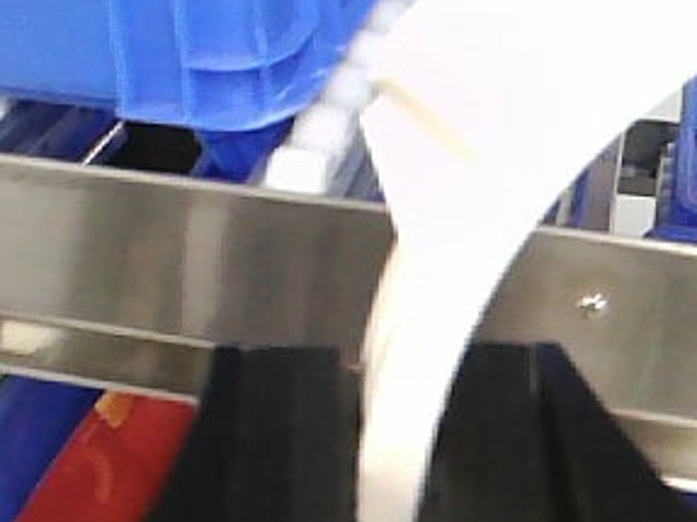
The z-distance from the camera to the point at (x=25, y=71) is 48 cm.
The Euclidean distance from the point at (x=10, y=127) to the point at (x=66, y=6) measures 7 cm.
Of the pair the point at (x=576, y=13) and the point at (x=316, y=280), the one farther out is the point at (x=316, y=280).
